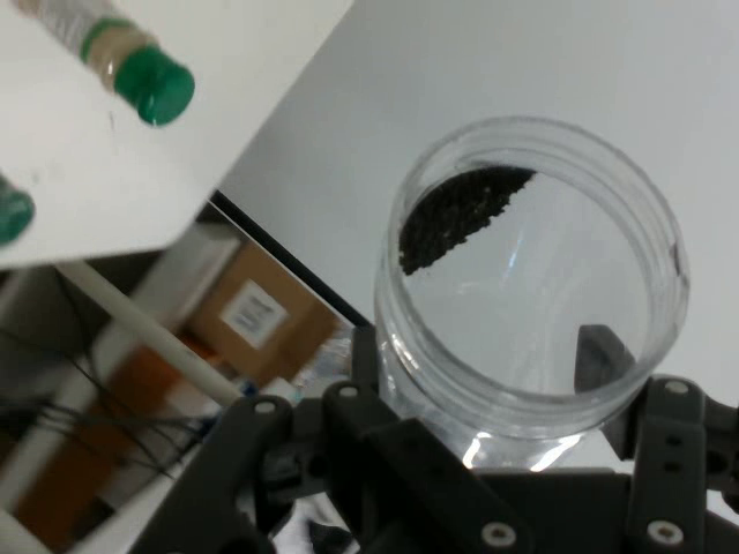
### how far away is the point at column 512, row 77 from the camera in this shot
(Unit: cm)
85.5 cm.

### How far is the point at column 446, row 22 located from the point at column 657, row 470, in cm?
I'd say 82.4 cm.

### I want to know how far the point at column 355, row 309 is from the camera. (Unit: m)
It's 0.924 m away.

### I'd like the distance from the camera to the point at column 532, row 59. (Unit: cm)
84.2 cm, roughly.

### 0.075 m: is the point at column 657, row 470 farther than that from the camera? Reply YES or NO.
YES

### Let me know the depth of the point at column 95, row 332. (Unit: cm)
Roughly 141.1 cm.

